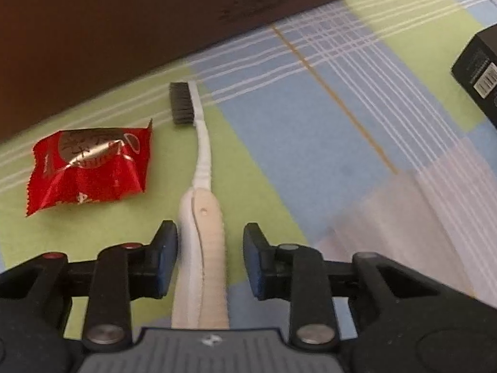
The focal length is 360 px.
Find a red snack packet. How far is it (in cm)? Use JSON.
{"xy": [88, 169], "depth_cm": 16.0}
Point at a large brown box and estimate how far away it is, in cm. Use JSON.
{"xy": [74, 29], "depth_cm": 16.1}
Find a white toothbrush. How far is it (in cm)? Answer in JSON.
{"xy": [201, 150], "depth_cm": 18.9}
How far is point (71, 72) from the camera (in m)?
0.184
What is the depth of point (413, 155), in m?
0.196
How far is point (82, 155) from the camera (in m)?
0.160
